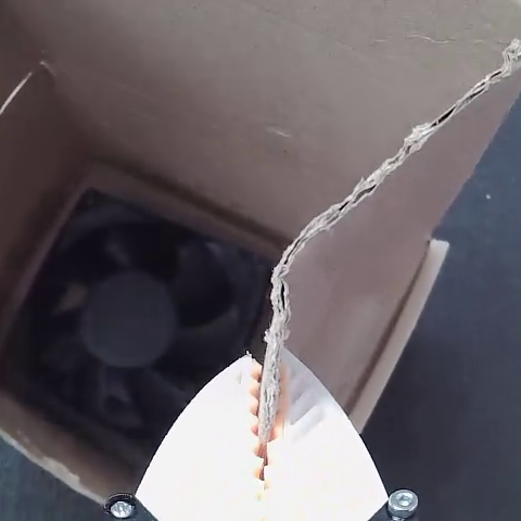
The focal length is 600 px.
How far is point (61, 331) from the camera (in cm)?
27.2
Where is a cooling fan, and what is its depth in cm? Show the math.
Location: (140, 306)
Edge pixels: (92, 418), (180, 227)
Apparent size = sqrt((180 - 92)**2 + (418 - 227)**2) = 210 px
Real size ~ 10.0 cm
Distance from the camera = focal length * real size / apparent size = 600 * 10.0 / 210 = 28.6 cm
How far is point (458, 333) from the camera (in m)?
0.276
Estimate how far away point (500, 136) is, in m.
0.309
